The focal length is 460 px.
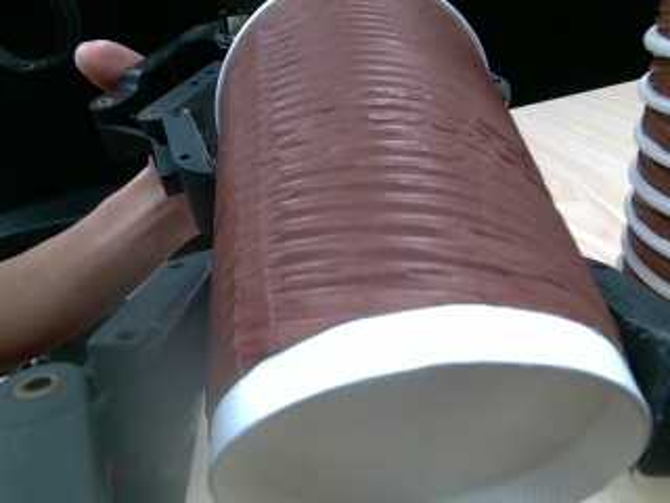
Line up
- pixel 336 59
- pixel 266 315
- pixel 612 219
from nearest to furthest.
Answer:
pixel 266 315
pixel 336 59
pixel 612 219

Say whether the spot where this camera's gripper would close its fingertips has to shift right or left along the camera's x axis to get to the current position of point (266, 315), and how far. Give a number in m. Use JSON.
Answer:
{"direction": "left", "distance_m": 0.019}

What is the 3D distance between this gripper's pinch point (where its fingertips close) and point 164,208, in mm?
202

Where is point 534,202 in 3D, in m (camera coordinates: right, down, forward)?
(0.031, -0.008, 0.069)

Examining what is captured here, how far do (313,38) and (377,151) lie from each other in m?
0.03

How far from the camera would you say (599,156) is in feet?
1.21

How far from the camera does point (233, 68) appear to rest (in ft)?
0.32

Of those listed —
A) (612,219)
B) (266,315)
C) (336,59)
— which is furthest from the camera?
(612,219)

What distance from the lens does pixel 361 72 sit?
0.08 meters

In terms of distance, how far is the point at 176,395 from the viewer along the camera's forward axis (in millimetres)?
71

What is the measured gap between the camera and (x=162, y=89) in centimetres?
16.3

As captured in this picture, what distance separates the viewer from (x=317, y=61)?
0.259ft

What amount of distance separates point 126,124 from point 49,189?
1.28 metres

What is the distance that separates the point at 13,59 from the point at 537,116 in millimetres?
1167

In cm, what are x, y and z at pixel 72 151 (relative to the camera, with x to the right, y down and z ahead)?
(-68.7, -26.1, 119.5)

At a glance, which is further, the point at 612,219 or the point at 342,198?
the point at 612,219

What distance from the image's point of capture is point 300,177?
66 mm

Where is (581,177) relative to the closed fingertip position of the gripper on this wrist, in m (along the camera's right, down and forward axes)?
(0.178, -0.063, 0.231)

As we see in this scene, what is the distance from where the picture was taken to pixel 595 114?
1.481 feet

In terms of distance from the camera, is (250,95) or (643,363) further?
(250,95)

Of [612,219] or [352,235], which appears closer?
[352,235]

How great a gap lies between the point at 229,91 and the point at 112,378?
0.06m

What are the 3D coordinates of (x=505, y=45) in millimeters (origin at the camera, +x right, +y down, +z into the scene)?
(407, -492, 1070)

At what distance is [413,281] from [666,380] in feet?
0.13

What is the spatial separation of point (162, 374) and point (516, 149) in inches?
2.61

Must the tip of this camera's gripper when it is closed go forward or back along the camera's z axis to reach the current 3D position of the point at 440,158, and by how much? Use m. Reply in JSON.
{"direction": "back", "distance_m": 0.047}

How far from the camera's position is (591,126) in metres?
0.43
